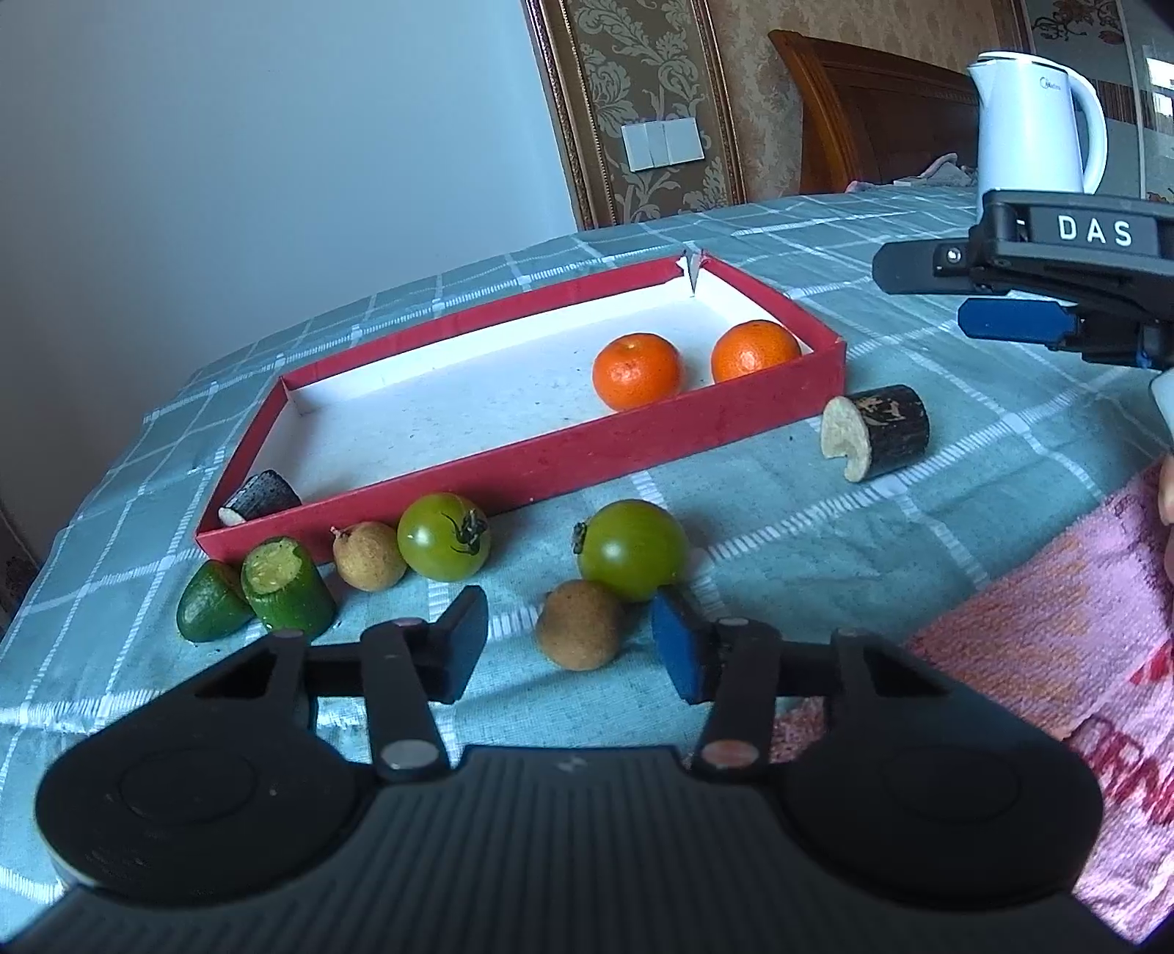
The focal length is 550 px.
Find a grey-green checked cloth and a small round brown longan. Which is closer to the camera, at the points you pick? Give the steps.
Grey-green checked cloth: pixel (771, 507), depth: about 19.9 cm
Small round brown longan: pixel (580, 624), depth: about 15.1 cm
Comparison: 15.1 < 19.9
Closer: small round brown longan
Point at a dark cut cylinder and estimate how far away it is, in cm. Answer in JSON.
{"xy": [877, 434], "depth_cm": 17.9}
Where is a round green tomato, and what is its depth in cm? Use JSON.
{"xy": [633, 549], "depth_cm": 16.3}
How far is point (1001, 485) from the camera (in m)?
0.172
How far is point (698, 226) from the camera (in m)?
0.613
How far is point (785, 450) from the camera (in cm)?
22.6
